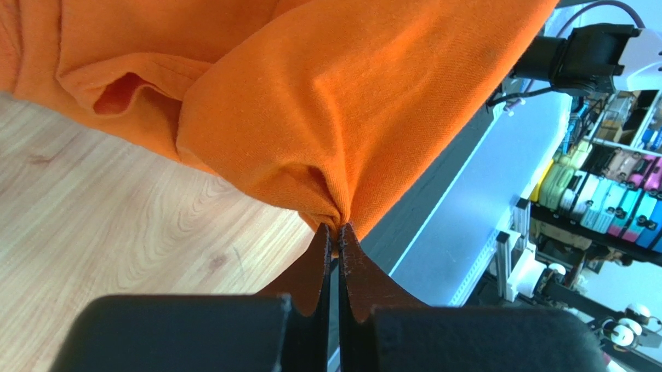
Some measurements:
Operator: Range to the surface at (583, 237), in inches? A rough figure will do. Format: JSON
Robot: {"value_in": 150}
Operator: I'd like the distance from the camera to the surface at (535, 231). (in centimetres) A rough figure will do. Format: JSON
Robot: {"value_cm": 431}
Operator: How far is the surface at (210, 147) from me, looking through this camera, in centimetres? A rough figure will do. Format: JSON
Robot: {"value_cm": 15}
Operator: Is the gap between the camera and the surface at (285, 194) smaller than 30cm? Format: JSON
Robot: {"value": true}
